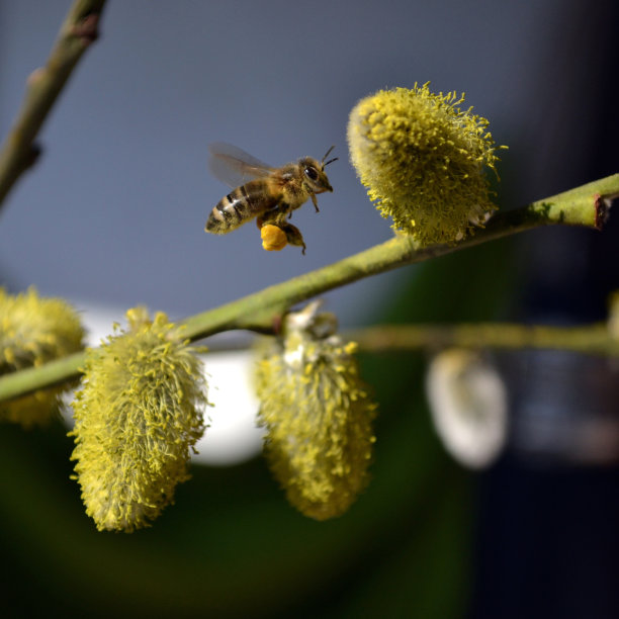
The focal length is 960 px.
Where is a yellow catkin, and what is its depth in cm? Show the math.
Position in the image: (137, 422)
Edge pixels: (116, 529), (157, 315)
Span in the image = sqrt((157 - 116)^2 + (529 - 315)^2) = 218 px
Actual span: about 2.2 cm
Distance = focal length * actual span / span in the image = 960 * 2.2 / 218 = 9.7 cm
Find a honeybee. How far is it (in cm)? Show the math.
Position in the image: (264, 190)
Edge pixels: (217, 202), (332, 188)
Span in the image = sqrt((332 - 217)^2 + (202 - 188)^2) = 116 px
Actual span: about 1.3 cm
Distance = focal length * actual span / span in the image = 960 * 1.3 / 116 = 10.8 cm
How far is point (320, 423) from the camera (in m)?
0.10
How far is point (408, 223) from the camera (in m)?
0.09
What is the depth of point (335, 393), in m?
0.11
